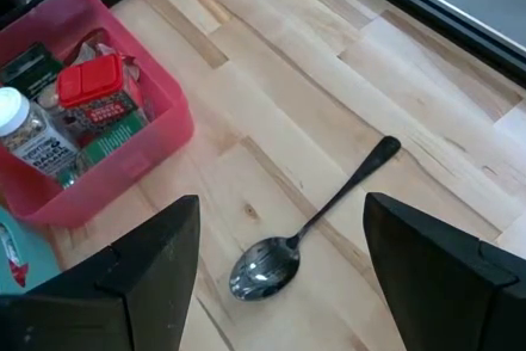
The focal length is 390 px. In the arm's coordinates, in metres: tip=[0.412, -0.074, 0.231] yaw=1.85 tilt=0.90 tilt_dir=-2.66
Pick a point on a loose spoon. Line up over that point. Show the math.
Loose spoon: at (317, 217)
Where the gripper would land: (340, 316)
Gap right in the image ≈ -0.011 m
Gap up in the image ≈ 0.082 m
Image right, in the arm's axes = (cos(yaw), sin(yaw)) = (cos(1.85), sin(1.85)) = (-0.276, 0.961)
Image up, in the arm's axes = (-sin(yaw), cos(yaw)) = (-0.961, -0.276)
Move = gap right × image right + gap up × image up = -0.011 × (-0.276, 0.961) + 0.082 × (-0.961, -0.276) = (-0.076, -0.033) m
Target = tip + move = (0.412, -0.074) + (-0.076, -0.033) = (0.336, -0.107) m
Distance to move = √((-0.076)² + (-0.033)²) = 0.083 m
Lined up before the move (within 0.02 m)? 0.083 ≥ 0.02, so no
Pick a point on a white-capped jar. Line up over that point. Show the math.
White-capped jar: at (24, 133)
Where the gripper would land: (340, 316)
Gap right in the image ≈ -0.260 m
Gap up in the image ≈ 0.148 m
Image right, in the arm's axes = (cos(yaw), sin(yaw)) = (cos(1.85), sin(1.85)) = (-0.276, 0.961)
Image up, in the arm's axes = (-sin(yaw), cos(yaw)) = (-0.961, -0.276)
Move = gap right × image right + gap up × image up = -0.260 × (-0.276, 0.961) + 0.148 × (-0.961, -0.276) = (-0.070, -0.291) m
Target = tip + move = (0.412, -0.074) + (-0.070, -0.291) = (0.342, -0.365) m
Distance to move = √((-0.070)² + (-0.291)²) = 0.299 m
Lined up before the move (within 0.02 m)? 0.299 ≥ 0.02, so no
